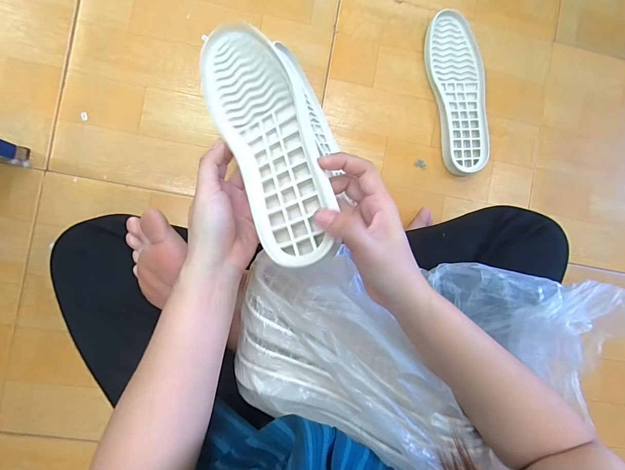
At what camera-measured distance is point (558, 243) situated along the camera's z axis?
40.2 centimetres

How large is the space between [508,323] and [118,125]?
61.2 centimetres

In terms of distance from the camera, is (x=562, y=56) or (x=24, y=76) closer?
(x=24, y=76)

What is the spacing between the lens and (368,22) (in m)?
0.577

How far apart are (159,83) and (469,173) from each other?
1.762 ft

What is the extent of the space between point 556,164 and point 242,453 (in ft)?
2.297

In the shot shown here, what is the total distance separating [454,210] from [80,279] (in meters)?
0.566

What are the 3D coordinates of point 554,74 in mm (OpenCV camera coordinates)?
(448, -296, 614)

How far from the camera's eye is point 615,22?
0.636 meters

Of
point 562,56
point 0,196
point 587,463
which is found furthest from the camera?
point 562,56

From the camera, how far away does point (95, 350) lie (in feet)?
1.331

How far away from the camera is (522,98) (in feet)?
1.998

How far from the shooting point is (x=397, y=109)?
57.5 cm

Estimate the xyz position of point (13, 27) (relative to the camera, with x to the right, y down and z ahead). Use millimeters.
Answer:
(-451, -311, 515)

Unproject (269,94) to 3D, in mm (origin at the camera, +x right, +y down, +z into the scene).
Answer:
(-43, -141, 340)

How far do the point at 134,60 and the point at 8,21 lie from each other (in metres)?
0.181

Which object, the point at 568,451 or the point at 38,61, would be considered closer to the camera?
the point at 568,451

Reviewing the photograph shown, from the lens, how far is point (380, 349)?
11.89 inches

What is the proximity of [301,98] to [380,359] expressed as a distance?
25.8 cm

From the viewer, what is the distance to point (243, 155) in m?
0.329

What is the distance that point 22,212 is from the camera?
20.19 inches

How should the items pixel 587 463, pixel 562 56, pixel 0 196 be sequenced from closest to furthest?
pixel 587 463 → pixel 0 196 → pixel 562 56

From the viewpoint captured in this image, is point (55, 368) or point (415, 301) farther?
point (55, 368)
